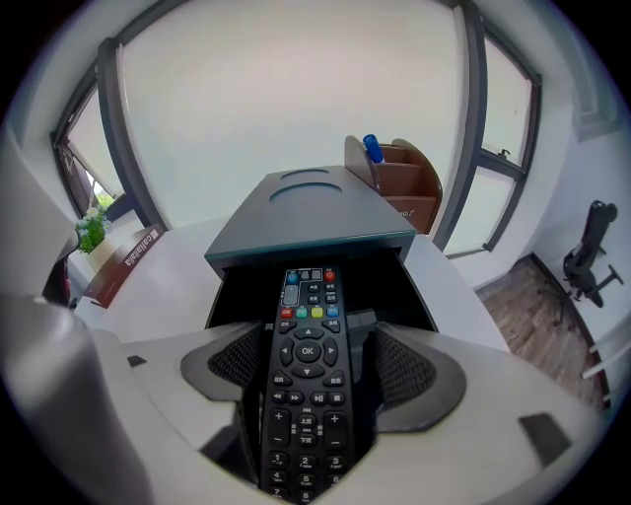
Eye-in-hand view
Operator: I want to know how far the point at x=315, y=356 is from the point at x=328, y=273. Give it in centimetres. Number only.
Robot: 5.0
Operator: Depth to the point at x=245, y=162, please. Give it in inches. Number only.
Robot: 20.5
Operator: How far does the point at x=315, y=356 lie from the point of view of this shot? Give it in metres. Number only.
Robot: 0.062
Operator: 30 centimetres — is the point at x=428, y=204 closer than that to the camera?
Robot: yes
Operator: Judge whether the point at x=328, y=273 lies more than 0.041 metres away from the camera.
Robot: yes
